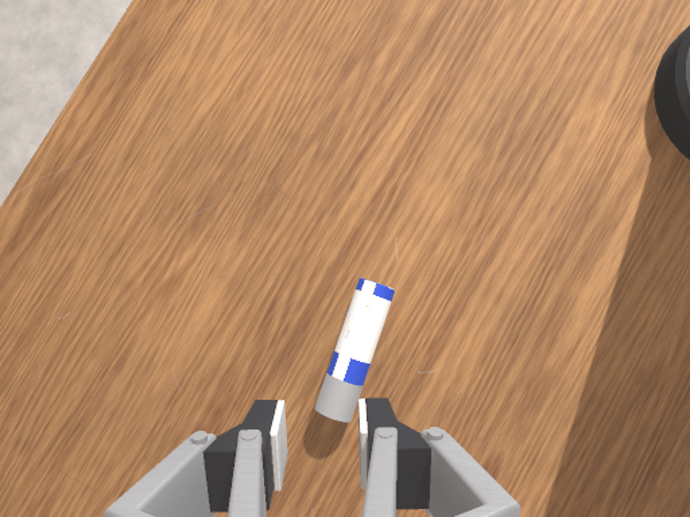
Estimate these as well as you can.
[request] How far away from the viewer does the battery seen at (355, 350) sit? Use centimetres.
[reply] 21.3 cm
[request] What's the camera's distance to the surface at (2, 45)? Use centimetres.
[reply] 133.2 cm
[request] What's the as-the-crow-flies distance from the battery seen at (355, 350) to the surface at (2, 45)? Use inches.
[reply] 64.0 in
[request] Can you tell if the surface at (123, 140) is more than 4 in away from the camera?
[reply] yep
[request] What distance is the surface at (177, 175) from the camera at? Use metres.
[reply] 0.249 m
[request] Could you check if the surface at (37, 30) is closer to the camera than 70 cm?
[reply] nope
